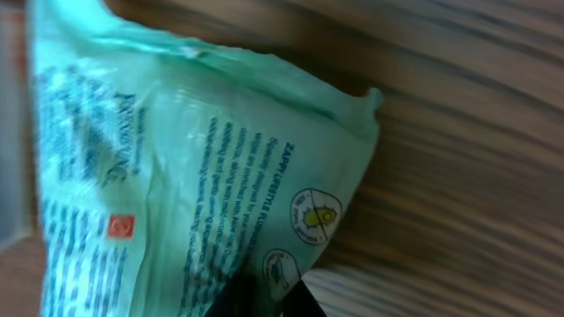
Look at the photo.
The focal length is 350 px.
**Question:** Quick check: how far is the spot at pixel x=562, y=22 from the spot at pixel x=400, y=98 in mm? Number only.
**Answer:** 37

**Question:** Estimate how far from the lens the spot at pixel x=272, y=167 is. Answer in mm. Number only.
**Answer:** 87

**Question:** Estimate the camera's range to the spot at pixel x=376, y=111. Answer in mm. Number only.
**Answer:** 91

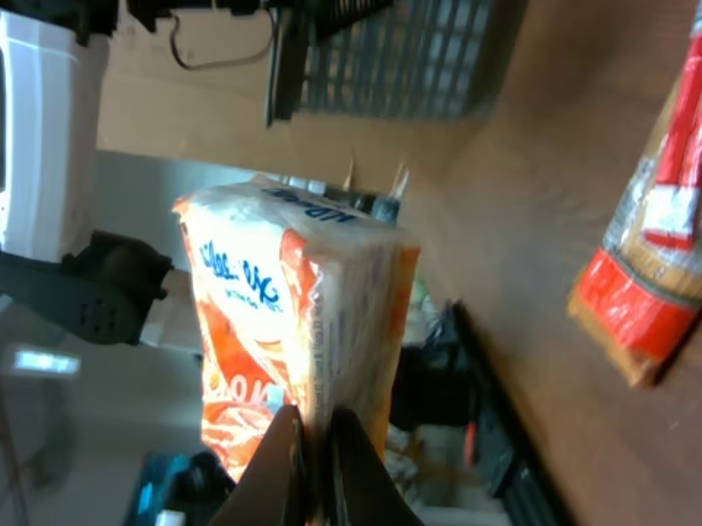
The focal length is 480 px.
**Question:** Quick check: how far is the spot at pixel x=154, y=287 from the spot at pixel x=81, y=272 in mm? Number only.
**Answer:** 60

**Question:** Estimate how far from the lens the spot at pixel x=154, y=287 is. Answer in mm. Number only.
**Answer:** 405

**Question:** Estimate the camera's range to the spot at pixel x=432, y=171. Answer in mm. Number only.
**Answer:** 901

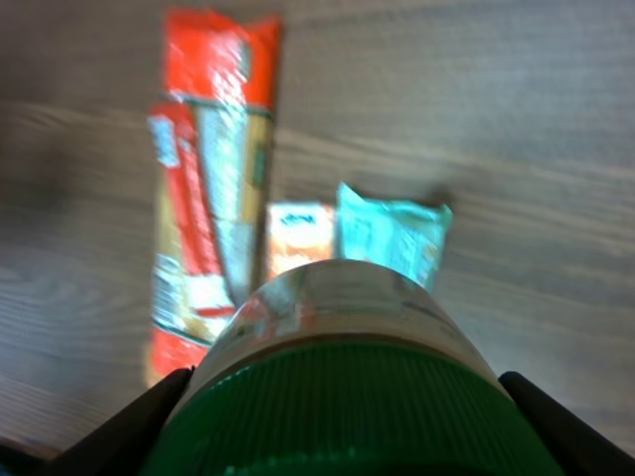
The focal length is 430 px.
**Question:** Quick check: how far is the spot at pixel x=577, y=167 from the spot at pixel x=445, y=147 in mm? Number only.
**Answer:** 86

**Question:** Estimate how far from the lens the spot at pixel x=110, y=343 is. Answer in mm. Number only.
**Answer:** 421

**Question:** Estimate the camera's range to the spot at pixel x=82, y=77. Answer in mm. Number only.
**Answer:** 382

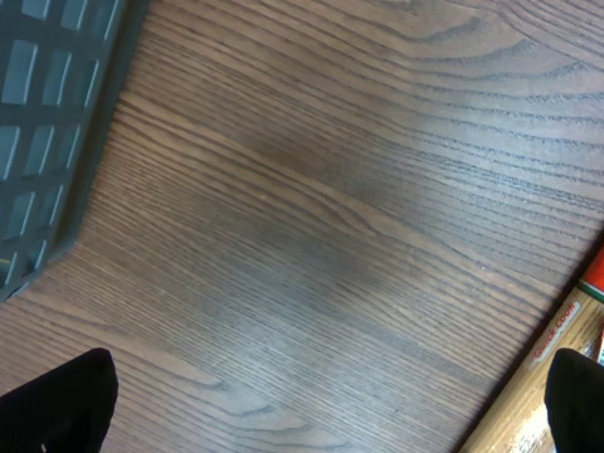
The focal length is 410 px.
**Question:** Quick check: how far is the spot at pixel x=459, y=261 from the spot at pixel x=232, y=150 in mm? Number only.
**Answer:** 161

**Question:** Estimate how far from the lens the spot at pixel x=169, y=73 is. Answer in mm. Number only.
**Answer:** 265

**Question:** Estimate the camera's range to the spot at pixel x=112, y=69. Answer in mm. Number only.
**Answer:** 249

